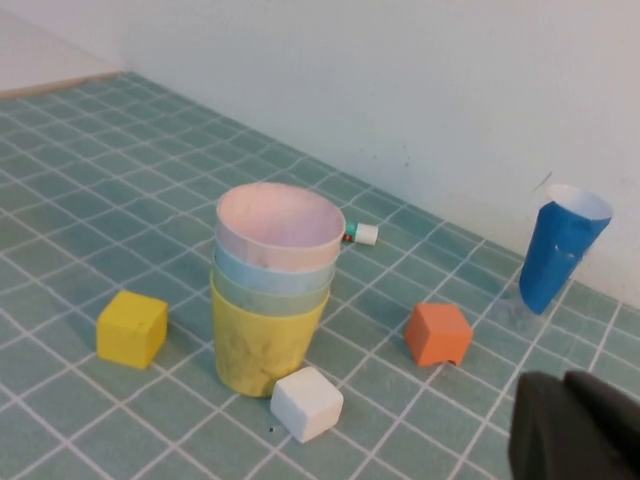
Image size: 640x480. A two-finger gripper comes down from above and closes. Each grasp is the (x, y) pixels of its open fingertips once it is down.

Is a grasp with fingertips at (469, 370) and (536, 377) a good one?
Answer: No

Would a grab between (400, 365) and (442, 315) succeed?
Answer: Yes

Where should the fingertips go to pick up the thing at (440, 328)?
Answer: [[396, 335], [471, 359]]

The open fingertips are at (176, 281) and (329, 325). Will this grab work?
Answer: No

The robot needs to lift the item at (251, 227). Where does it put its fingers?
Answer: [[202, 242], [342, 280]]

